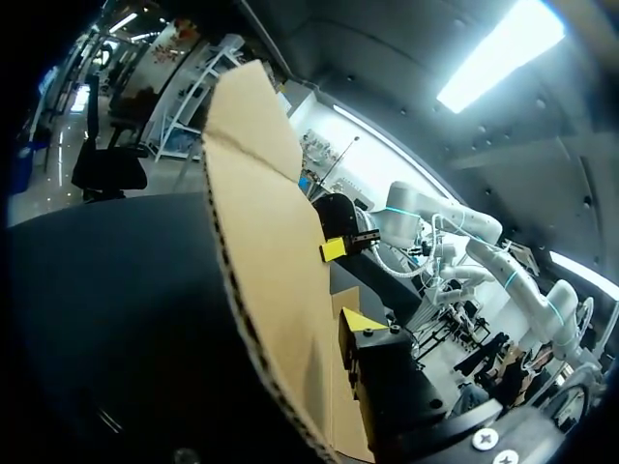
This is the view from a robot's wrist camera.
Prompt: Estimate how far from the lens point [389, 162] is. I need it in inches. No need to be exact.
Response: approx. 176 inches

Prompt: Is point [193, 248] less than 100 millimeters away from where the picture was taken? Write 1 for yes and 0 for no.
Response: 0

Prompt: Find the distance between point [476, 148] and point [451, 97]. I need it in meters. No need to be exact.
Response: approx. 1.83 meters

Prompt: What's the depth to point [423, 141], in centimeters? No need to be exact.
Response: approx. 392 centimeters

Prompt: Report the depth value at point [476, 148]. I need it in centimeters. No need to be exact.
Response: approx. 245 centimeters

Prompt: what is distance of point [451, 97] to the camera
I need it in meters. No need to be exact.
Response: approx. 1.30 meters

